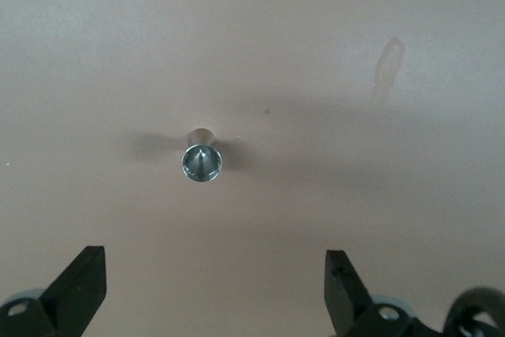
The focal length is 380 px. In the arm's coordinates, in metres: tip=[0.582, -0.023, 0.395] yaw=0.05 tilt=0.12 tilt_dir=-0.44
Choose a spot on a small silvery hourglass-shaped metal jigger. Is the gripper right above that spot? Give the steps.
Small silvery hourglass-shaped metal jigger: at (202, 160)
Going straight down, the gripper lands at: (205, 129)
Gap right in the image ~ -0.005 m
Gap up in the image ~ -0.023 m
Image right, in the arm's axes = (cos(yaw), sin(yaw)) = (cos(0.05), sin(0.05)) = (0.999, 0.050)
Image up, in the arm's axes = (-sin(yaw), cos(yaw)) = (-0.050, 0.999)
Move = gap right * image right + gap up * image up = -0.005 * (0.999, 0.050) + (-0.023) * (-0.050, 0.999) = (-0.004, -0.023) m
New position = tip + move = (0.582, -0.023) + (-0.004, -0.023) = (0.578, -0.046) m
Distance to move = sqrt((-0.004)**2 + (-0.023)**2) = 0.023 m
Lined up (within 0.02 m)? 0.023 >= 0.02, so no
